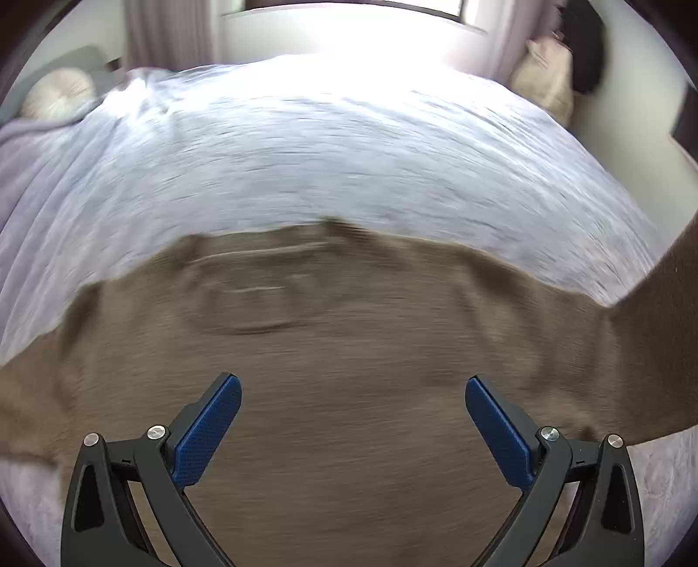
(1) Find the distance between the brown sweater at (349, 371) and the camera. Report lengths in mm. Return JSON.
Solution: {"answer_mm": 158}
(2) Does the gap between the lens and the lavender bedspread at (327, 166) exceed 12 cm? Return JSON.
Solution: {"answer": true}
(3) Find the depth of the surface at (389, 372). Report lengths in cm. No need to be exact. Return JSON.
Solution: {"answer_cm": 16}
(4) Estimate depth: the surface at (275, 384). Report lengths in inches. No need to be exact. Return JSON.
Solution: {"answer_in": 6}
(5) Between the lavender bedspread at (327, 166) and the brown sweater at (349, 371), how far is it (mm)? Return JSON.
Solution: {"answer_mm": 224}
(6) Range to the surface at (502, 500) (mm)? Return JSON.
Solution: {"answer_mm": 115}
